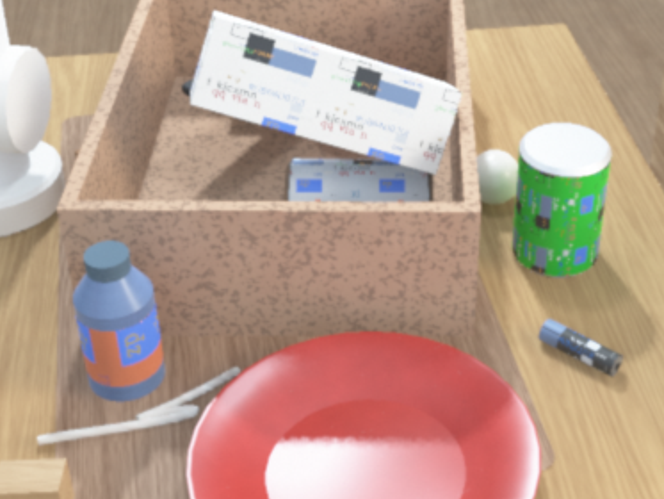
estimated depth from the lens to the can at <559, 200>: 93.2 cm
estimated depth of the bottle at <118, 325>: 84.8 cm
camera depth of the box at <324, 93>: 93.2 cm
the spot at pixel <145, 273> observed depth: 90.8 cm
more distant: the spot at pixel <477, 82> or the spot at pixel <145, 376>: the spot at pixel <477, 82>
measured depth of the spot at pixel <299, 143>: 114.7 cm
